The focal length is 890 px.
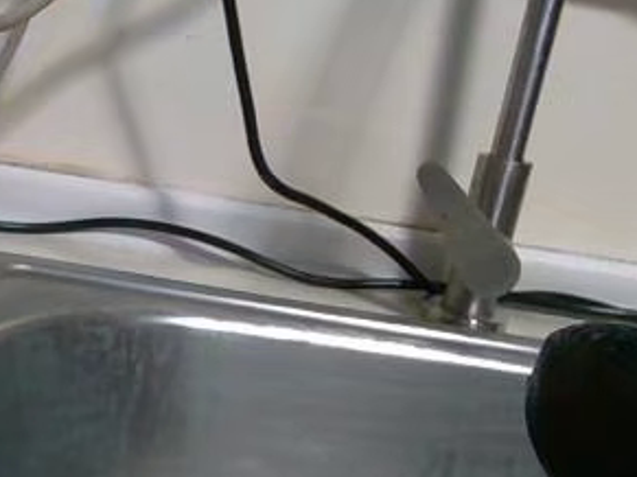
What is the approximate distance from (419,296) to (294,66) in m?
0.144

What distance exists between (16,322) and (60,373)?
0.103ft

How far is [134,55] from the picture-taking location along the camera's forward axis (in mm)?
482

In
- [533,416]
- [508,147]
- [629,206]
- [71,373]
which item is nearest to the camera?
[533,416]

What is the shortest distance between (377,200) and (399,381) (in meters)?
0.128

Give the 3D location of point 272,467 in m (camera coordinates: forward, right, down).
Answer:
(0.423, -0.023, 0.111)

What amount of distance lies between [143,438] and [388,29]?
25.7 cm

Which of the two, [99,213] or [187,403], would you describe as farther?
[99,213]

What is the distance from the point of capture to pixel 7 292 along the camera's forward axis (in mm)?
378

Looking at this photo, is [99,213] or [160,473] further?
[99,213]

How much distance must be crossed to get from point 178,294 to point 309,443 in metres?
0.096

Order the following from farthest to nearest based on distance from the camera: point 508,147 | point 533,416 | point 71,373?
point 508,147
point 71,373
point 533,416

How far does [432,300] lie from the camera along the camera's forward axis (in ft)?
1.590

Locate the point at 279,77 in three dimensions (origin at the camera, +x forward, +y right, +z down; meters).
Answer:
(0.494, -0.023, -0.089)

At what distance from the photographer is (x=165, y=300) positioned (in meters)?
0.410

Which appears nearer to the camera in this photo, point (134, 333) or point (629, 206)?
point (134, 333)

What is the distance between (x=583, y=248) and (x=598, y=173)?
1.72 inches

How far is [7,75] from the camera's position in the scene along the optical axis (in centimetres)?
47.4

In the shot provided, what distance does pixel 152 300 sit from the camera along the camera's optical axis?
1.335 ft

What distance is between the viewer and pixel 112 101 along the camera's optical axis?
0.486 metres

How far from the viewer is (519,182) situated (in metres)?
0.455

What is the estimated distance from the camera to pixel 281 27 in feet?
1.600

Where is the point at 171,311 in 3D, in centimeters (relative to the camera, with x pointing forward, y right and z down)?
(40.3, -6.8, 3.4)
